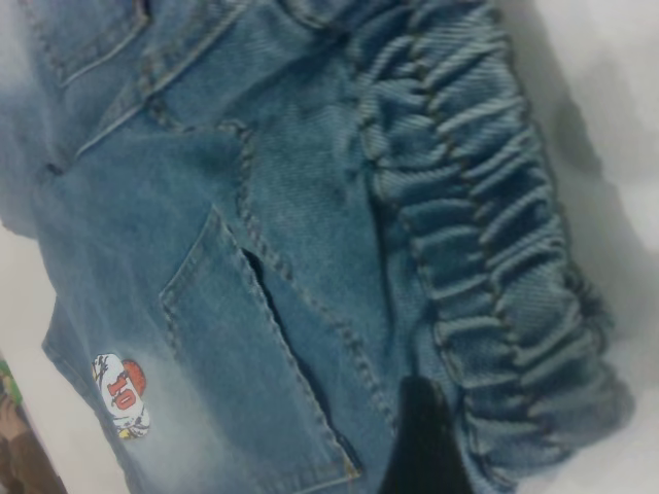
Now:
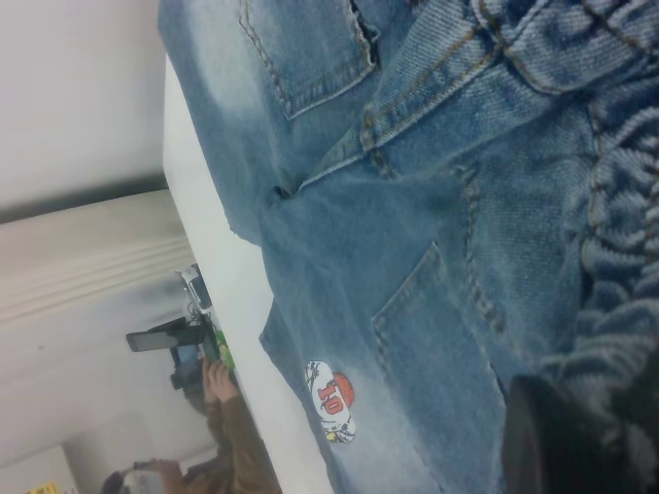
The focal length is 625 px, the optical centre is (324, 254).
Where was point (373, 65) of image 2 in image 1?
[145, 18]
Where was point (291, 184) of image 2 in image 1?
[66, 158]
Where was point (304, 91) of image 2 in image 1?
[76, 54]
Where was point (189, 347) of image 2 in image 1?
out of view
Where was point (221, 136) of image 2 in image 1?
out of view
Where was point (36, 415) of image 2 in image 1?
out of view
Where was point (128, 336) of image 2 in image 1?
out of view
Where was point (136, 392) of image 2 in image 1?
out of view
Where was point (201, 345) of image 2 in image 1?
out of view
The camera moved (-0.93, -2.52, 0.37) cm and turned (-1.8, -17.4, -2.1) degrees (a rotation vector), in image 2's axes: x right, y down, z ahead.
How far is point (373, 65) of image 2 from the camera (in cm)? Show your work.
In image 1: (145, 18)
Lens distortion: small
Corrected for the turn = (145, 18) rotated by (1.8, 17.4, 2.1) degrees = (347, 2)
Shift in y = 2 - 65 = -63 px
Pixels from centre = 2 - 254 = -252 px
Depth = (focal length × move down - pixels from centre × move ahead) / shift = (625 × (-2.52) - (-252) × 0.37) / (-63) = (-1575 - (-93.24)) / (-63) = -1481.76 / (-63) = 23.5 cm
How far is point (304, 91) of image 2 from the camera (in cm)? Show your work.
In image 1: (76, 54)
Lens distortion: small
Corrected for the turn = (76, 54) rotated by (1.8, 17.4, 2.1) degrees = (283, 41)
Shift in y = 41 - 91 = -50 px
Pixels from centre = 41 - 254 = -213 px
Depth = (focal length × move down - pixels from centre × move ahead) / shift = (625 × (-2.52) - (-213) × 0.37) / (-50) = (-1575 - (-78.81)) / (-50) = -1496.19 / (-50) = 29.9 cm
